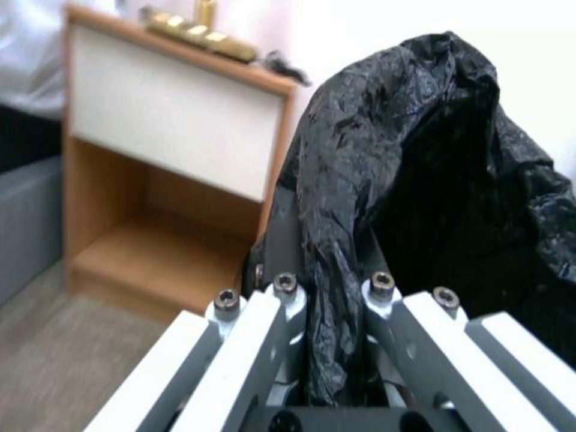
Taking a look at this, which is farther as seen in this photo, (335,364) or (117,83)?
(117,83)

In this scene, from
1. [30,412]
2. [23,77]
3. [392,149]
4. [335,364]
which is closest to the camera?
[335,364]

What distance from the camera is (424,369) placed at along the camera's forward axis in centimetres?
7.4

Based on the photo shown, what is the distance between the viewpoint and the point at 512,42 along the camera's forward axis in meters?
0.713

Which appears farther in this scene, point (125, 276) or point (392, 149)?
point (125, 276)

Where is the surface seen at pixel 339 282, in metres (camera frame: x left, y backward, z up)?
(-0.017, -0.094, -0.017)

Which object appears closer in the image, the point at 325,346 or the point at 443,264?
the point at 325,346

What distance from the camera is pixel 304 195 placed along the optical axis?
0.373 feet

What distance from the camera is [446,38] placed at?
15.9 cm

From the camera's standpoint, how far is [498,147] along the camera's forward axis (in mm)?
186

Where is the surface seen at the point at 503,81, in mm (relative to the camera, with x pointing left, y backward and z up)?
(-553, -736, 252)

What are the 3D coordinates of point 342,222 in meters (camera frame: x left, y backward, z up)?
(-0.020, -0.103, -0.002)

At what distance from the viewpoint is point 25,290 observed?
60.3cm

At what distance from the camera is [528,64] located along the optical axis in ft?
2.363

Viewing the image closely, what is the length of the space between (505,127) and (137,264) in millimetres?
689

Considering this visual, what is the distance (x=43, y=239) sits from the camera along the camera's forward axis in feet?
2.042

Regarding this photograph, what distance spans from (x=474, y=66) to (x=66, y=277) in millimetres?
751

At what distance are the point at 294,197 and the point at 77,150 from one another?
594 mm

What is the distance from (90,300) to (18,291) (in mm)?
125

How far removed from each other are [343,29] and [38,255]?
806mm

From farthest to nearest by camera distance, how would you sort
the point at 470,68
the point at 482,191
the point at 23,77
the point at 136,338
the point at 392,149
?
the point at 136,338 → the point at 23,77 → the point at 482,191 → the point at 470,68 → the point at 392,149

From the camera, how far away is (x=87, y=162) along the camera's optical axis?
589 millimetres

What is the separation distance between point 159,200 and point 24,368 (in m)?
0.464
